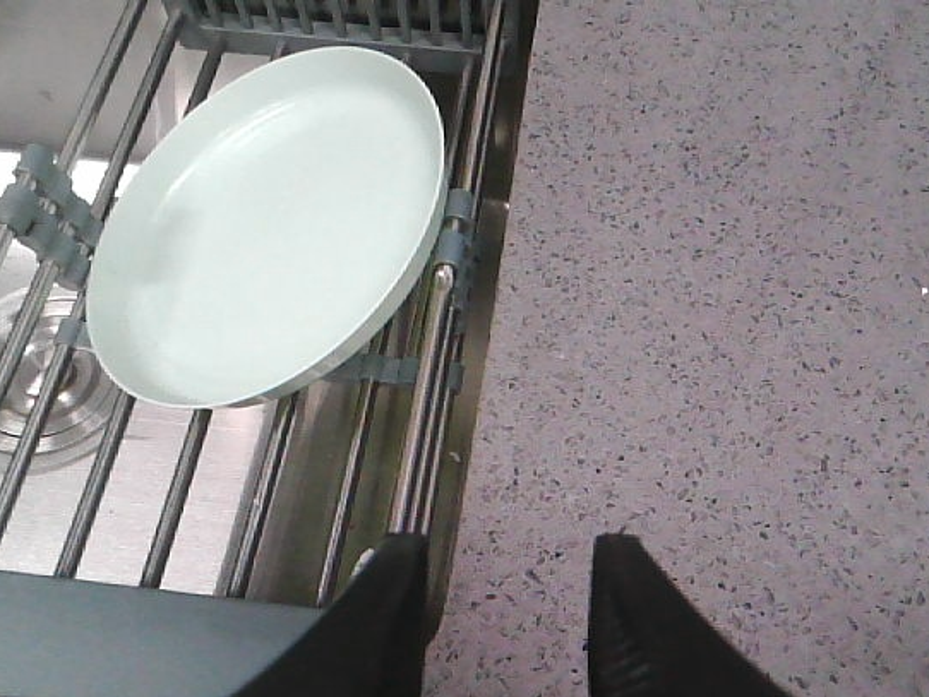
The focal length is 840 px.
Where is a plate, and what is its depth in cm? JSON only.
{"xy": [268, 238], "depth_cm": 39.0}
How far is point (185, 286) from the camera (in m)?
0.386
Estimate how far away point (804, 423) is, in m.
0.299
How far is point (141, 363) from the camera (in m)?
0.357
